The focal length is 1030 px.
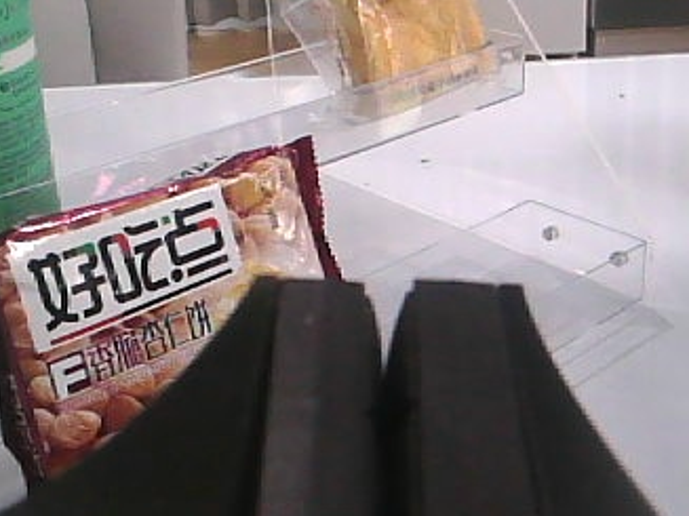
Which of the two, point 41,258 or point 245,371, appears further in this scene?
point 41,258

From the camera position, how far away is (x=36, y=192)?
1.241 feet

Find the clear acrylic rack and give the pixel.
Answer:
(135, 112)

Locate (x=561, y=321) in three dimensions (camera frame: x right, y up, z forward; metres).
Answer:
(0.108, -0.031, 0.521)

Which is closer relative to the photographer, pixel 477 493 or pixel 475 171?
pixel 477 493

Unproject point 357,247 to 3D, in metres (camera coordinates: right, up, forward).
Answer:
(0.007, 0.006, 0.610)

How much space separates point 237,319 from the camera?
0.353 feet

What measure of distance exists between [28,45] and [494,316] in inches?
11.95

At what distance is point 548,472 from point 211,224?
30.6cm

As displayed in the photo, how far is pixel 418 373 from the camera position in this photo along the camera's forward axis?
3.80 inches

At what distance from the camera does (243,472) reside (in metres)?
0.083

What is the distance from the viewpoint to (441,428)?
0.088 meters

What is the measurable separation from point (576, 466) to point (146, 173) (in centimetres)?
33.3

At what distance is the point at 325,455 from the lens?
0.287ft

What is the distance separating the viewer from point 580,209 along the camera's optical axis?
0.639 meters

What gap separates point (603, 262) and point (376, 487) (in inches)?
19.94

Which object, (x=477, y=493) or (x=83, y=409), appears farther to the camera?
(x=83, y=409)

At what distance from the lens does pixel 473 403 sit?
9.2 centimetres
